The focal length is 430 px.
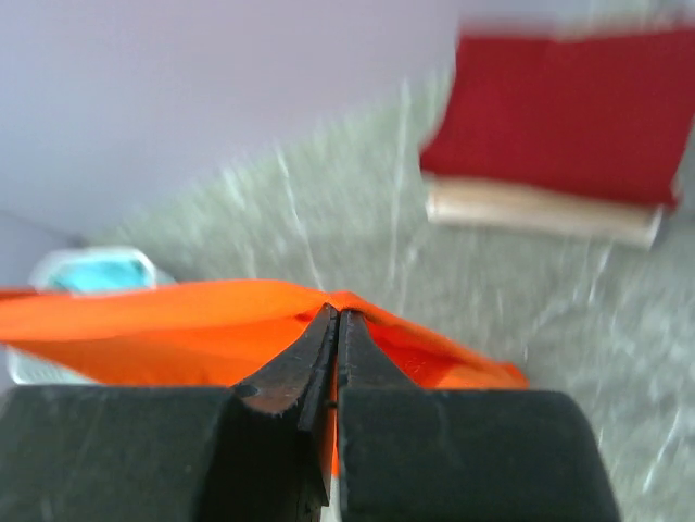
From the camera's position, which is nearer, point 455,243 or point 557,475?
point 557,475

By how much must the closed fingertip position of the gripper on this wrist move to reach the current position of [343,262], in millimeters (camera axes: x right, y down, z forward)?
(-12, -13, 467)

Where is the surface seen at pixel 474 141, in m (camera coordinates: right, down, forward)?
(0.133, -0.131, 0.479)

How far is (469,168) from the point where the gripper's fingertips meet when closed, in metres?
0.366

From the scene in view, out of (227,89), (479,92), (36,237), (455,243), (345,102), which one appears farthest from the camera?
(36,237)

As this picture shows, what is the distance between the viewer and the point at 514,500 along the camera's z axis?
2.9 cm

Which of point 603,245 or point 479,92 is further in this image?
point 479,92

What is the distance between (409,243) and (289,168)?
27.3cm

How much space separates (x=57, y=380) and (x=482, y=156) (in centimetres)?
80.7

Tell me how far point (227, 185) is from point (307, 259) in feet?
0.833

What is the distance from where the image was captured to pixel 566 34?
0.473m

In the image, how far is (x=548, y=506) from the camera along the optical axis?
0.093 feet

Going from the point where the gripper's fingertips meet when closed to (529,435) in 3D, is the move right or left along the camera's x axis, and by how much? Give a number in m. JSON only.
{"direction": "right", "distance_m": 0.018}

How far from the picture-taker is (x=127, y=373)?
19.0cm

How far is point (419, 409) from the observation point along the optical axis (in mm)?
33

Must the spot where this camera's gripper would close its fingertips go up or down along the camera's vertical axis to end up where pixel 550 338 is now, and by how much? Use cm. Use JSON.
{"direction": "down", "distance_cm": 6.9}

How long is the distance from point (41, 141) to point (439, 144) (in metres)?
0.650

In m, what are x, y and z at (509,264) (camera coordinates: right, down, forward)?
(0.183, 0.007, 0.508)

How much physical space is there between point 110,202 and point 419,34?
687 millimetres

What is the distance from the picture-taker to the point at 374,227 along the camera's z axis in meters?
0.611

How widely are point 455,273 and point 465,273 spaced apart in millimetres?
12

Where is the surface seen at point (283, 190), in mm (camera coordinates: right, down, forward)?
(-120, -113, 715)

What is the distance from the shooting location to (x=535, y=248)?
500 millimetres

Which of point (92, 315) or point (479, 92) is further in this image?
point (479, 92)

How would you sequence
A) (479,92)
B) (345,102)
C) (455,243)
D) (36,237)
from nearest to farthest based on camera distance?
(479,92) < (455,243) < (345,102) < (36,237)

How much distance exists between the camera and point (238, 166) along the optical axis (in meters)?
0.789

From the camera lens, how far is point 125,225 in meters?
0.898
